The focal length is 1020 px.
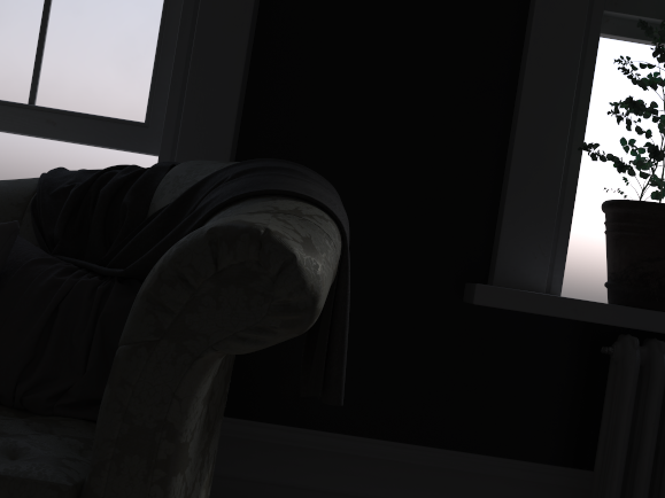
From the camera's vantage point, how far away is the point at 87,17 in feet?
11.6

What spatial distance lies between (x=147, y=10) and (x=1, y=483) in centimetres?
208

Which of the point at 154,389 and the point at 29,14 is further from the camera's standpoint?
the point at 29,14

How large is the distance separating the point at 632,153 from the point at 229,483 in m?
1.79

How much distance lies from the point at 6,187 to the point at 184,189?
645 millimetres

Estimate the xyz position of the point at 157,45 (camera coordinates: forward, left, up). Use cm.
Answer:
(352, 59, 69)

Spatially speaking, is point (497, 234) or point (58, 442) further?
point (497, 234)

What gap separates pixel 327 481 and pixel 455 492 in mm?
443

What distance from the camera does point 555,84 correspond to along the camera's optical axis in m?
3.41

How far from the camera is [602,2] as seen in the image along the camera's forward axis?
3.44 m

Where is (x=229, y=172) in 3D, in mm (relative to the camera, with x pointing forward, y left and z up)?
(2522, 252, 187)

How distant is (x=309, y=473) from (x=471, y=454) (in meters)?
0.56

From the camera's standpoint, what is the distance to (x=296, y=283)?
1.85 m

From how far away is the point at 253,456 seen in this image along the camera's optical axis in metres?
3.51

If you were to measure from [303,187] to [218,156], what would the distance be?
1.19 metres

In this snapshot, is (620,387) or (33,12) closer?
(620,387)

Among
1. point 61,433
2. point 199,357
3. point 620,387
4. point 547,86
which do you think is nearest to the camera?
point 199,357

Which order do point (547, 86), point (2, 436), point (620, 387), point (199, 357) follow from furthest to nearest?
point (547, 86), point (620, 387), point (2, 436), point (199, 357)

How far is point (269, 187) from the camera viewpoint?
226 centimetres

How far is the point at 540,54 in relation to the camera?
3.41 metres

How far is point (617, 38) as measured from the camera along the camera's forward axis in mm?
3518

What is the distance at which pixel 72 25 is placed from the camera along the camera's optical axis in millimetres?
3551

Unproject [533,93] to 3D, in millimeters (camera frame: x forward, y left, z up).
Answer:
(3406, -677, 524)
